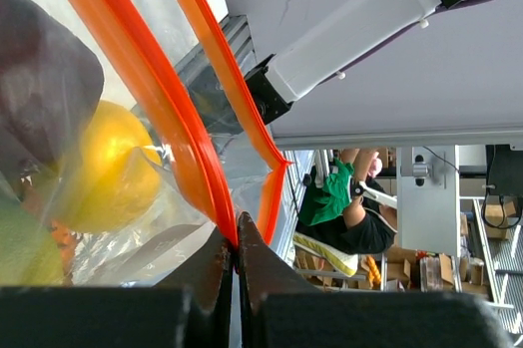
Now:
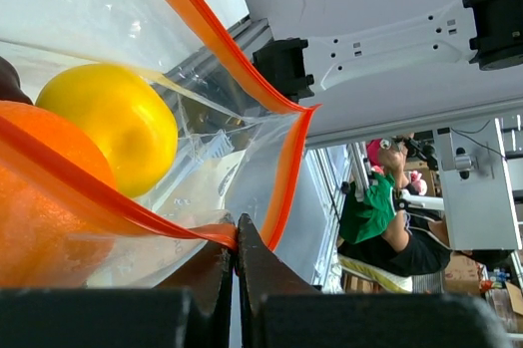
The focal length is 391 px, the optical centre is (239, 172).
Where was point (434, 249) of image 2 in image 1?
[382, 231]
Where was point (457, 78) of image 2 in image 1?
[427, 102]
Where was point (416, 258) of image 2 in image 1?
[365, 238]
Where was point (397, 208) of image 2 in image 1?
[353, 195]
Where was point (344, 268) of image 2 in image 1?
[297, 244]
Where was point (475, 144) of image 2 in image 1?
[434, 155]
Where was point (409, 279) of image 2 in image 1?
[355, 257]
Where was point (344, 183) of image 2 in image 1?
[306, 176]
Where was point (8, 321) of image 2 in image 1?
on the gripper
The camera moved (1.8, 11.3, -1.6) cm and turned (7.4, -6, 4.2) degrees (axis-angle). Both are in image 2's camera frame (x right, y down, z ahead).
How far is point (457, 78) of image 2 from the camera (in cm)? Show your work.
Match in image 1: (427, 102)
Lens distortion: small
Corrected for the turn = (427, 102) rotated by (-7.4, 6, -4.2) degrees = (472, 135)
Parallax in y = 135 - 78 = 57 px
Pixels from centre = 135 - 172 = -37 px
Depth = (focal length * move down - pixels from centre * move ahead) / parallax = (391 * 11.3 - (-37) * (-1.6)) / 57 = (4418.3 - 59.2) / 57 = 4359.1 / 57 = 76.5 cm
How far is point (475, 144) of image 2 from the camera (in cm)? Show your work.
Match in image 1: (434, 155)
Lens distortion: small
Corrected for the turn = (434, 155) rotated by (-7.4, 6, -4.2) degrees = (488, 189)
Parallax in y = 189 - 144 = 45 px
Pixels from centre = 189 - 172 = 17 px
Depth = (focal length * move down - pixels from centre * move ahead) / parallax = (391 * 11.3 - 17 * (-1.6)) / 45 = (4418.3 - (-27.2)) / 45 = 4445.5 / 45 = 98.8 cm
